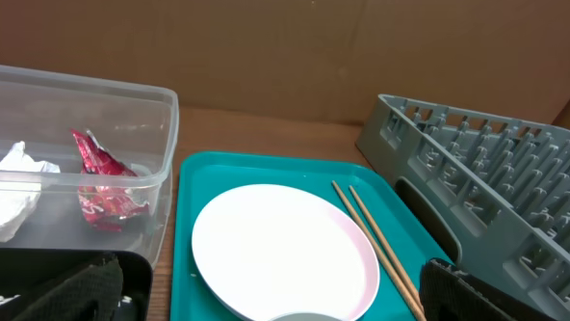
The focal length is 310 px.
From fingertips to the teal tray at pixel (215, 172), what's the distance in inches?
About 13.3 inches
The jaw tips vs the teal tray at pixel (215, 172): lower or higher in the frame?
Lower
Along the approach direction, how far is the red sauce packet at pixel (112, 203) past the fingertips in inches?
About 4.6 inches
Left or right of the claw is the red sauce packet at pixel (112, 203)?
Left
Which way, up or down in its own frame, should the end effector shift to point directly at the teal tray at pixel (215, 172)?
Down
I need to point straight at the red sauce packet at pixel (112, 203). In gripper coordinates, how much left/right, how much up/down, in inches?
Left 4.5 inches, down 2.1 inches
